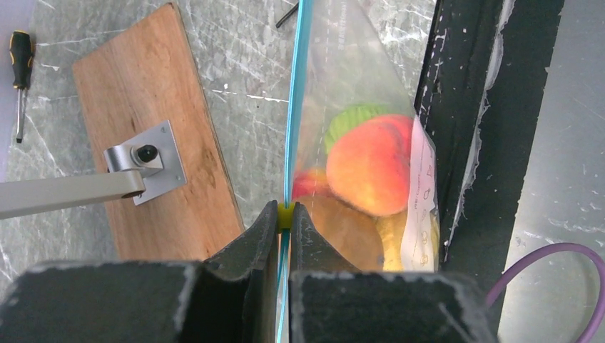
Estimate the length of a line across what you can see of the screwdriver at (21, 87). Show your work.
Actual size ≈ 19.7 cm
Edge pixels: (21, 31), (21, 141)
Apparent size = 141 - 31 = 110 px
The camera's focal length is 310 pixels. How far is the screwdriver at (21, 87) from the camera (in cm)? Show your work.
Distance = focal length × actual size / apparent size = 310 × 19.7 / 110 = 55.5 cm
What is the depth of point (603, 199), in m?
0.297
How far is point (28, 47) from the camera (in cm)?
55.5
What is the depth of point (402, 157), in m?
0.222
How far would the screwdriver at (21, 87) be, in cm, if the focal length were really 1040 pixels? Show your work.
Distance = focal length × actual size / apparent size = 1040 × 19.7 / 110 = 186.3 cm
